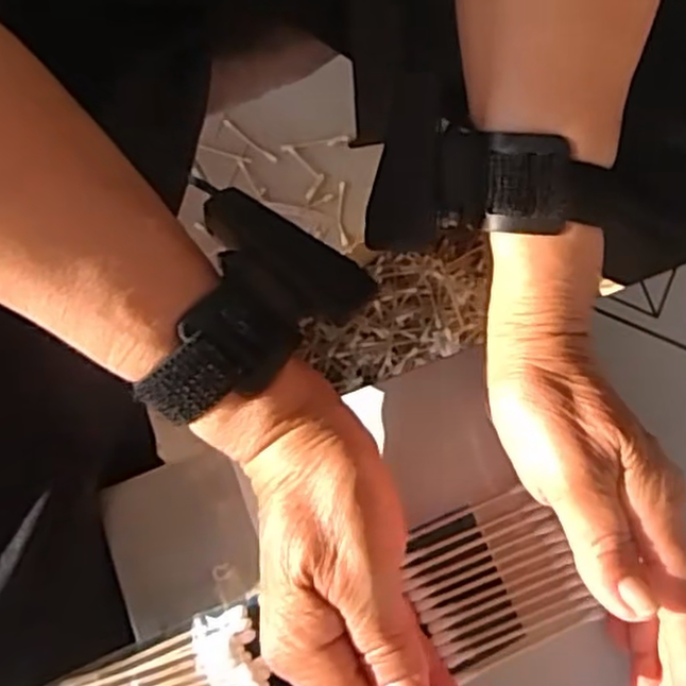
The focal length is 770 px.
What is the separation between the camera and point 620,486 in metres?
0.25

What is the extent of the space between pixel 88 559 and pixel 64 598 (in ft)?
0.06

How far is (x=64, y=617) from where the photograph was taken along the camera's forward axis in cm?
33.9

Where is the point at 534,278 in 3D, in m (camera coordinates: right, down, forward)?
(0.071, -0.024, 0.272)

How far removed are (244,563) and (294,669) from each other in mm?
81

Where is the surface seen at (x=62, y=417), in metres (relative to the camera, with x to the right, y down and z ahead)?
(-0.106, 0.029, 0.325)

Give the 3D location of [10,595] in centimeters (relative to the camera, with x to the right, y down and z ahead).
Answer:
(-11.9, 9.3, 31.1)

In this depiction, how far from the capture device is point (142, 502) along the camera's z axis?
345 millimetres

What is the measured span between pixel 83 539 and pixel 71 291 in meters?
0.13

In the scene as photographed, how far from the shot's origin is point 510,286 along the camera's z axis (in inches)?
11.04

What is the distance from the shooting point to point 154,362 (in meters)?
0.27

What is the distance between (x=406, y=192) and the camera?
30.3 centimetres

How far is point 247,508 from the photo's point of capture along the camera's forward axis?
1.115 ft

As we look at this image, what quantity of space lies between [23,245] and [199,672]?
7.03 inches

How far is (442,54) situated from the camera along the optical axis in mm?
376

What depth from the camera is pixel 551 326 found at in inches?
10.75

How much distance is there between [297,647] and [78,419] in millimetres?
136

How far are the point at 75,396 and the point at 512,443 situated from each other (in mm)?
178
